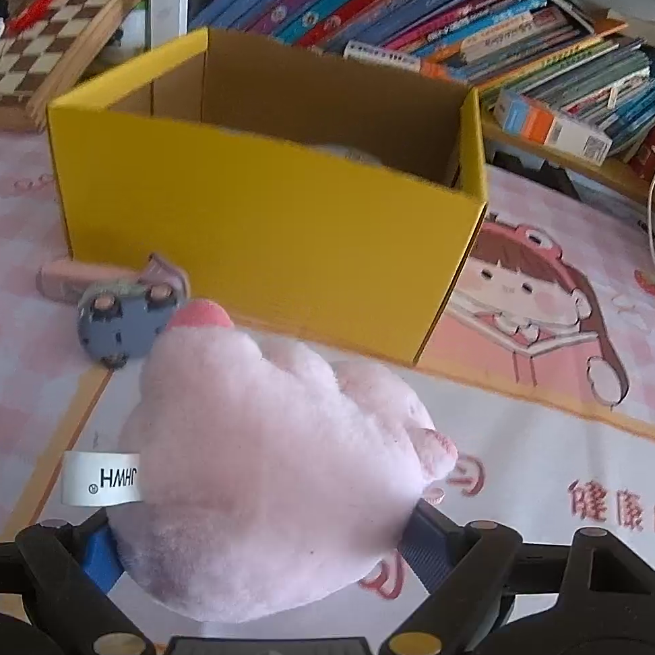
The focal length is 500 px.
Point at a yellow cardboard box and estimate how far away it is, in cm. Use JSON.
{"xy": [184, 155], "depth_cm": 23.1}
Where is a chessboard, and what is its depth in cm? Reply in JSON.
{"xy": [8, 88], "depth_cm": 40.9}
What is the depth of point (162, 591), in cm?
9.9
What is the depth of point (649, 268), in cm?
42.1
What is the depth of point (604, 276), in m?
0.39
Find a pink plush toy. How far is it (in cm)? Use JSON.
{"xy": [285, 468], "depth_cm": 9.7}
